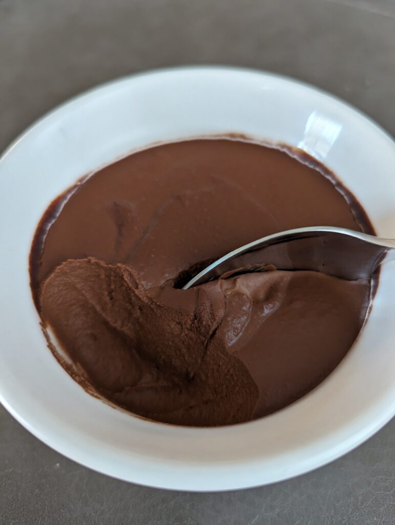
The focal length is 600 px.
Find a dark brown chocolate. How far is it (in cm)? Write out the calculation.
Pixel: (206, 322)
Opposite edges: (30, 269), (369, 293)
Apparent size = √((369 - 30)² + (293 - 269)²) = 340 px
Real size ≈ 10.3 cm
Distance = focal length × real size / apparent size = 600 × 10.3 / 340 = 18.2 cm
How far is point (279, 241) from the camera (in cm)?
17.8
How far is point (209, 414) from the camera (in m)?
0.166
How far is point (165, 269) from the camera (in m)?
0.182
